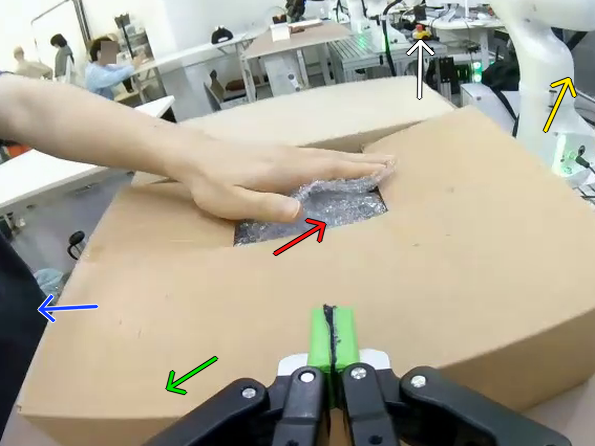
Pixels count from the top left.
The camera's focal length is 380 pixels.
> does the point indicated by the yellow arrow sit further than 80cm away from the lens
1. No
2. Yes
1
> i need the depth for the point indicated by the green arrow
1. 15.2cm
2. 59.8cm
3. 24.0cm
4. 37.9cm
1
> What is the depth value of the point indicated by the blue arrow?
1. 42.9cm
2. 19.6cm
1
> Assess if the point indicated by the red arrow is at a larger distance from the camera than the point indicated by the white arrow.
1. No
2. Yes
1
